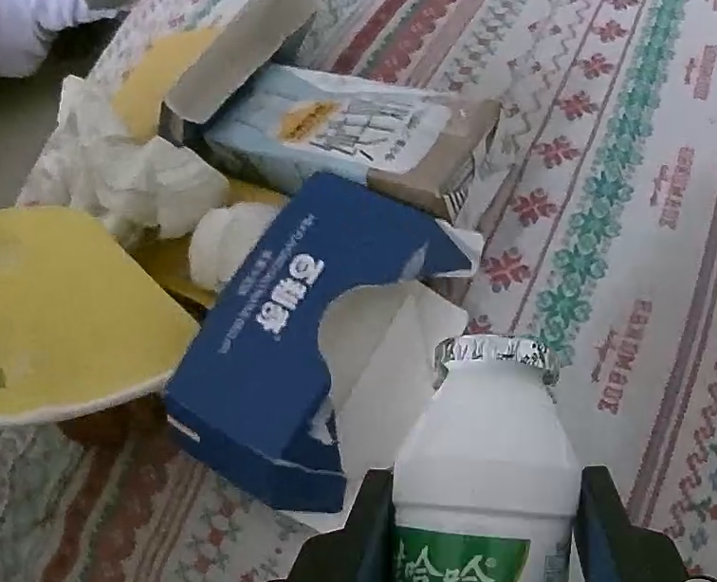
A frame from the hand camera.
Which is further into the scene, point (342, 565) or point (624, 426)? point (624, 426)
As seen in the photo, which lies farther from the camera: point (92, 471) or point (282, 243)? point (92, 471)
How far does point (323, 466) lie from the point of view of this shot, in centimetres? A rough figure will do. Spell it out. seventeen centimetres
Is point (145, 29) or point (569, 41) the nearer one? point (569, 41)
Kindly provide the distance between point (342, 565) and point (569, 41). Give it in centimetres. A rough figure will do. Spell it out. twenty-five centimetres
